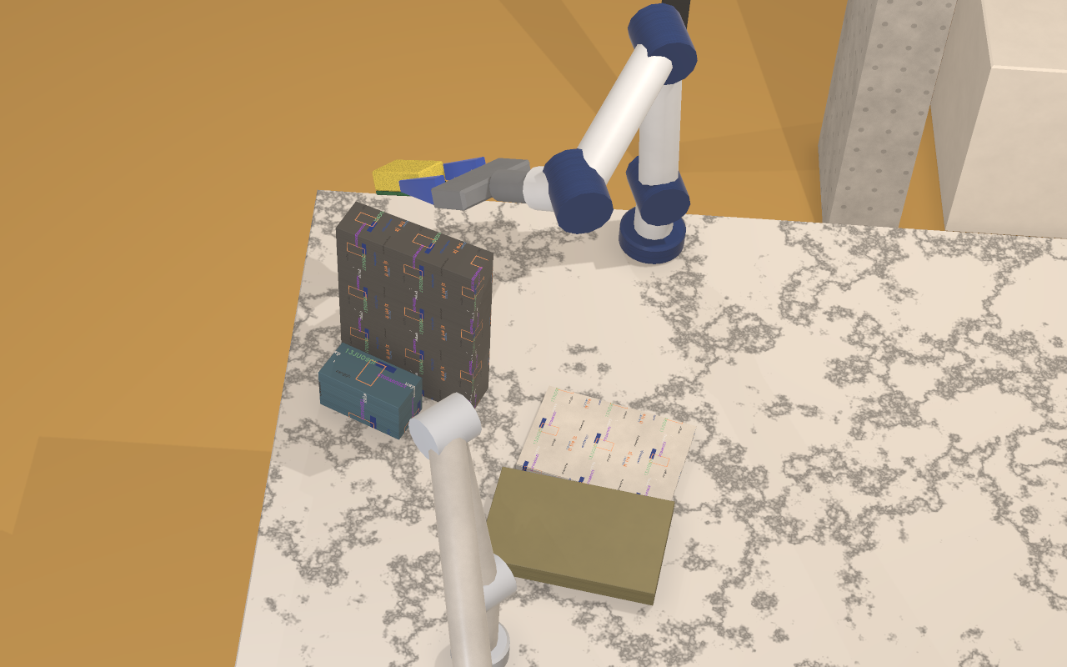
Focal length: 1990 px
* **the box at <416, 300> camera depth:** 9 ft
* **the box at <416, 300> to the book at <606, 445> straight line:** 1 ft
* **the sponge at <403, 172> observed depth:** 9 ft
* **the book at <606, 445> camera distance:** 9 ft
